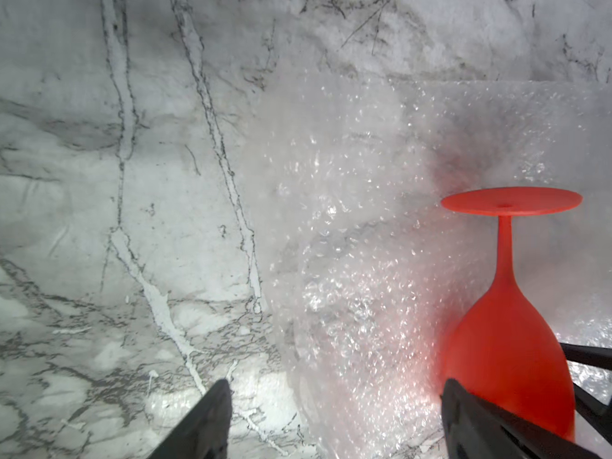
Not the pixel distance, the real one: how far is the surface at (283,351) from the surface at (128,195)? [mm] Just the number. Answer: 117
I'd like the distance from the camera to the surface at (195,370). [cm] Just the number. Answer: 17.6
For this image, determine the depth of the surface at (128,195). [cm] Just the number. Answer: 14.8
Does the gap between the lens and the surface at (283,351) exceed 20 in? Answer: No
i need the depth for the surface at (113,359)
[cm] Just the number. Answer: 16.0
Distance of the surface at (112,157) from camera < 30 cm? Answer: Yes
